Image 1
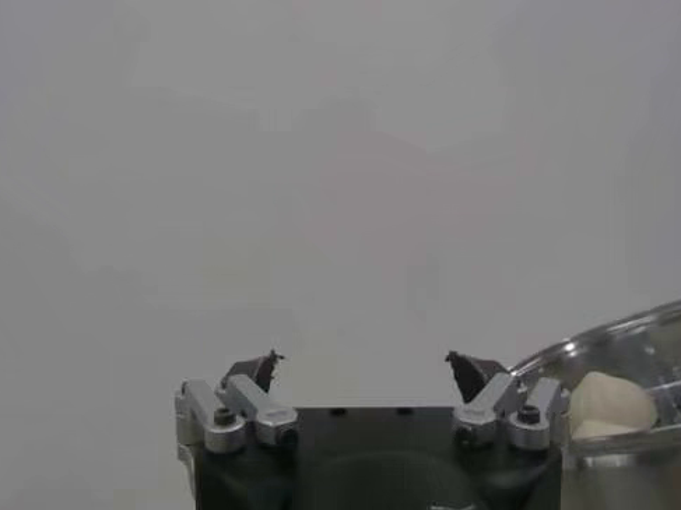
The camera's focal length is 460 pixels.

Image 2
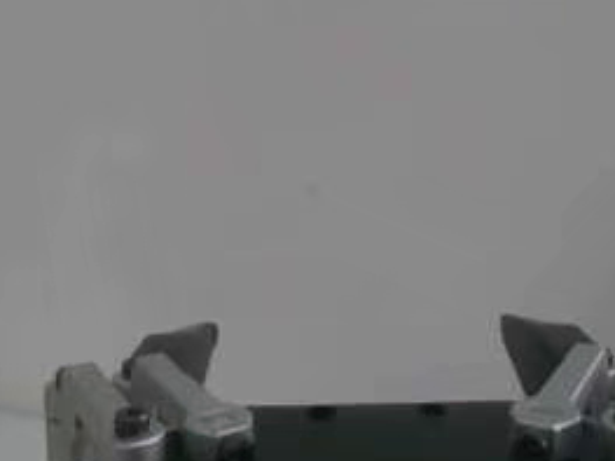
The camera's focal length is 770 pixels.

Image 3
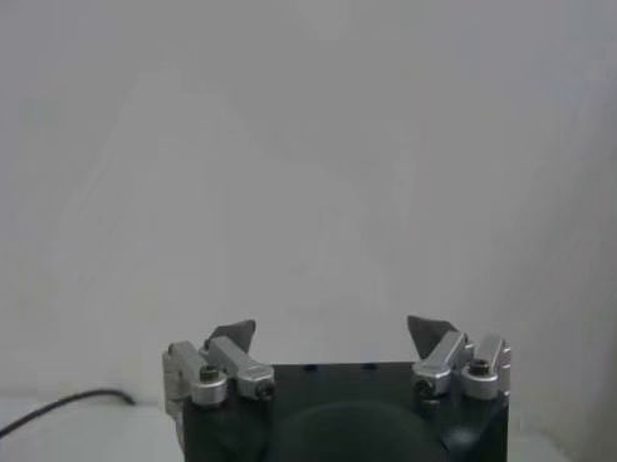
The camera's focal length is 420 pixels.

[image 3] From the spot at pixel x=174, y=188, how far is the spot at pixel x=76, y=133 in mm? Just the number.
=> 121
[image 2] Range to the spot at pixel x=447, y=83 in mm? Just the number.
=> 503
